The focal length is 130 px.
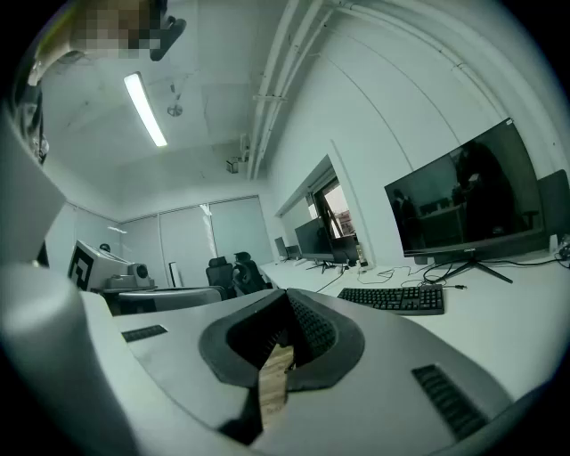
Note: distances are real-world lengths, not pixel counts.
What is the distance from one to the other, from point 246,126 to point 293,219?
2161 millimetres

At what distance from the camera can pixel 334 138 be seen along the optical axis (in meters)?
1.063

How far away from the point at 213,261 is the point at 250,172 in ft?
6.880

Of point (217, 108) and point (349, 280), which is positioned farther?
point (217, 108)

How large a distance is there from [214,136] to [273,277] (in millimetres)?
2992

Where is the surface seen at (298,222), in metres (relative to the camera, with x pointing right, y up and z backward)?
(0.248, 0.031, -2.406)

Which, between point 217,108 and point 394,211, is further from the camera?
point 217,108

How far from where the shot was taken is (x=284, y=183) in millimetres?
2266

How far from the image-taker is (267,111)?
1.598 m

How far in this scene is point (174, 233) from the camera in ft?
8.311

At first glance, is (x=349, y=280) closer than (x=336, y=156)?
Yes

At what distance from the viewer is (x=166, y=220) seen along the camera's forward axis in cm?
252.2

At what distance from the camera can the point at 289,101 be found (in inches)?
60.41

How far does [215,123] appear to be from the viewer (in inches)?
81.85

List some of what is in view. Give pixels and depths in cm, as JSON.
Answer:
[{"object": "keyboard", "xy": [396, 300], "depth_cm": 36.7}]

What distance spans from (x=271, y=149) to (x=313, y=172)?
1.535 metres

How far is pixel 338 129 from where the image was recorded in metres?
0.983

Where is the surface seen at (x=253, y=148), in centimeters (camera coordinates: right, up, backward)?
(-56.3, 135.3, -219.8)
